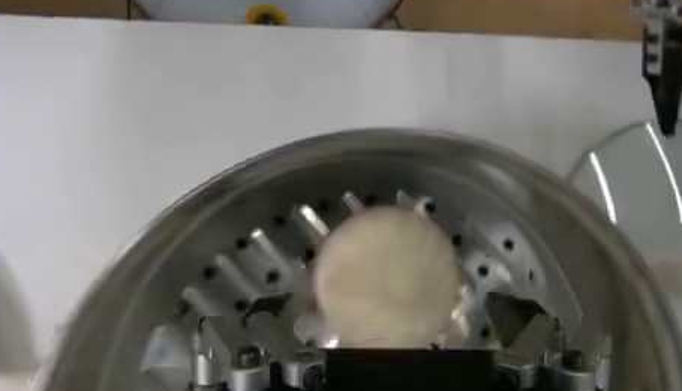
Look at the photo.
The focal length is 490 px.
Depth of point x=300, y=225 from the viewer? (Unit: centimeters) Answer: 27.4 cm from the camera.
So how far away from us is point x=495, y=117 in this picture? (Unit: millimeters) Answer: Around 445 mm.
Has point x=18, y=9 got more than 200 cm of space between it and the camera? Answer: no
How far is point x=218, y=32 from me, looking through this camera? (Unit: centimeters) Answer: 41.3 cm or so.
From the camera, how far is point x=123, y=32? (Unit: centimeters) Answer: Approximately 40.3 cm.
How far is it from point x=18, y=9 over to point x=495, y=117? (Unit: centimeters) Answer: I'd say 115.8 cm.
